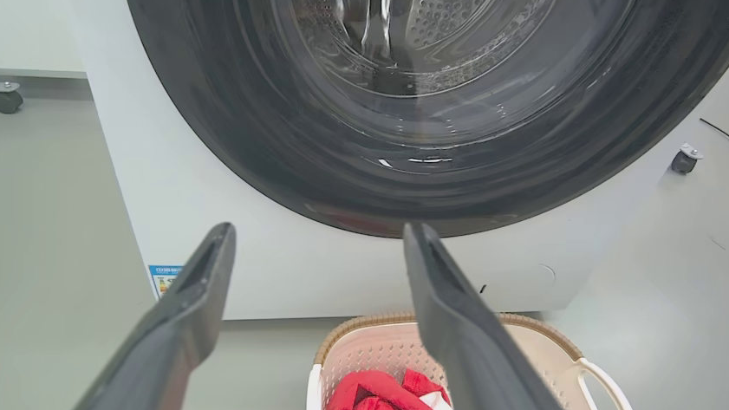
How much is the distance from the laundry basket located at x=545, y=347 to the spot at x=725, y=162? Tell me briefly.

Estimated: 1.069 m.

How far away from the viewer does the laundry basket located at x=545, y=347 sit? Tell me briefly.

Roughly 0.487 m.

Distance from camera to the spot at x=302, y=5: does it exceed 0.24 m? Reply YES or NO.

YES

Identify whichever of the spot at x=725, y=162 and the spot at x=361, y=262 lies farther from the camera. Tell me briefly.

The spot at x=725, y=162, by depth.

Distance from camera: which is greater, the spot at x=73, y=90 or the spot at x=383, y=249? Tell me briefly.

The more distant is the spot at x=73, y=90.

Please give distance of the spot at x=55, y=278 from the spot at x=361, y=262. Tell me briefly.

Straight line: 0.468 m.

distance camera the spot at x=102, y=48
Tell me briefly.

It's 0.319 m away.

